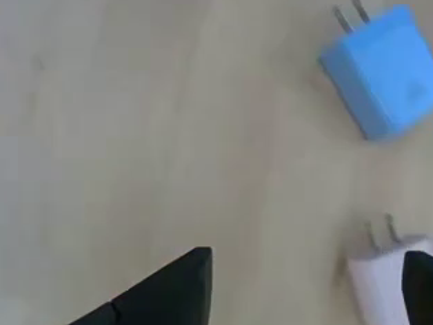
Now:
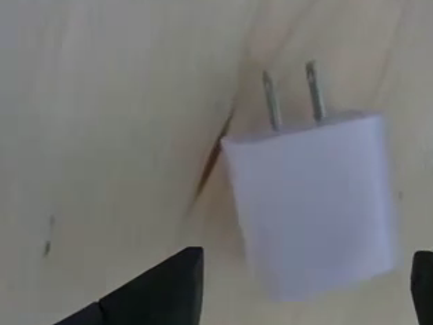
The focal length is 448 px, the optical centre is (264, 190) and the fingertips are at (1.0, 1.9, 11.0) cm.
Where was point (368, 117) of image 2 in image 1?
[429, 240]
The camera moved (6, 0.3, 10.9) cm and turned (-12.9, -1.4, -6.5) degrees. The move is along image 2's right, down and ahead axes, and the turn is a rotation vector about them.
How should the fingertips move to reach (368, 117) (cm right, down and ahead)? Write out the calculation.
Same point in image 1: (429, 240)
Lens distortion: small
With the camera's turn undone = (429, 240) rotated by (12.9, 1.4, 6.5) degrees = (440, 158)
Shift in x = 440 − 368 = 72 px
Pixels from centre = 440 − 264 = 176 px
Depth = (focal length × move right − pixels from centre × move ahead) ÷ shift = (448 × 6 − 176 × 10.9) ÷ 72 = (2688 − 1918.4) ÷ 72 = 769.6 ÷ 72 = 10.7 cm
Right of the camera = (x − centre x) × depth ÷ focal length = (368 − 264) × 10.7 ÷ 448 = 2.5 cm
Down from the camera = (y − centre y) × depth ÷ focal length = (117 − 190) × 10.7 ÷ 448 = -1.7 cm
Offset = (right, down, depth) − fingertips = (2.5, -1.7, 10.7) − (1.0, 1.9, 11.0) = (1.5, -3.6, -0.3) cm
Between the fingers? no
